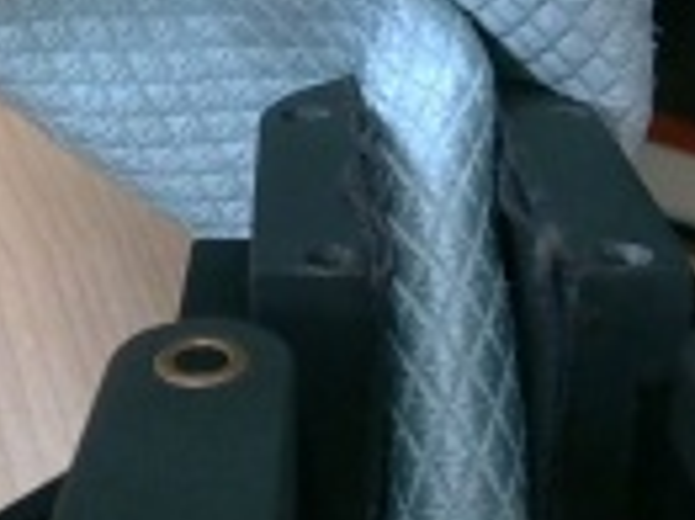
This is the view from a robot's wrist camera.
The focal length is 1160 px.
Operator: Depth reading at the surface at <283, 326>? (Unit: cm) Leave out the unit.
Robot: 7
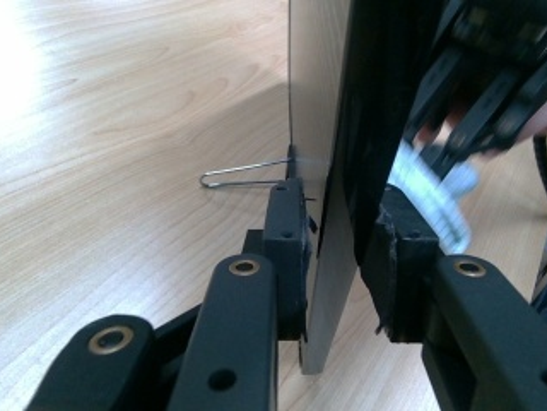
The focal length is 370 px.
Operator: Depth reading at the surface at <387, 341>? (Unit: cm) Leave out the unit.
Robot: 26
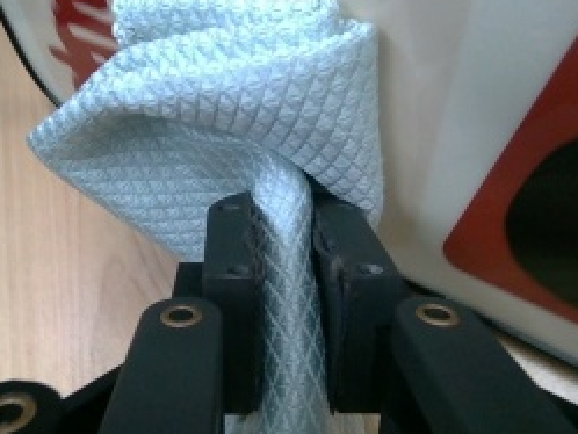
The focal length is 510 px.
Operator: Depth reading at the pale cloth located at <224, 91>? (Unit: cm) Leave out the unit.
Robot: 8
